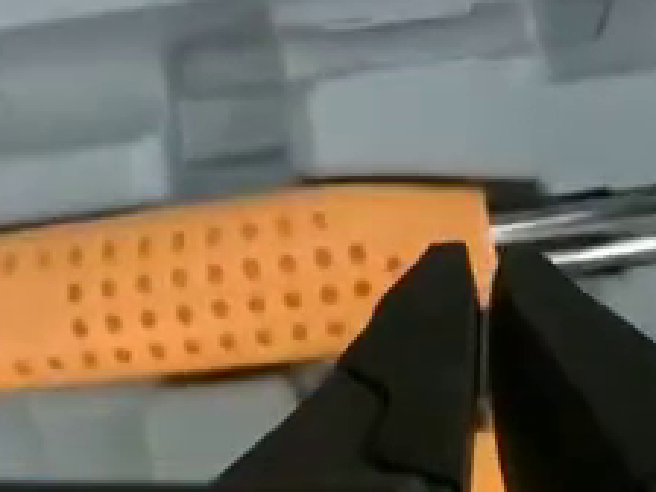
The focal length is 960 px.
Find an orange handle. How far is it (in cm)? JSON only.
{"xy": [226, 285], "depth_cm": 12.3}
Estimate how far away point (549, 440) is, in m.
0.077
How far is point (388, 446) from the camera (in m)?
0.063
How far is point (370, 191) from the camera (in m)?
0.124
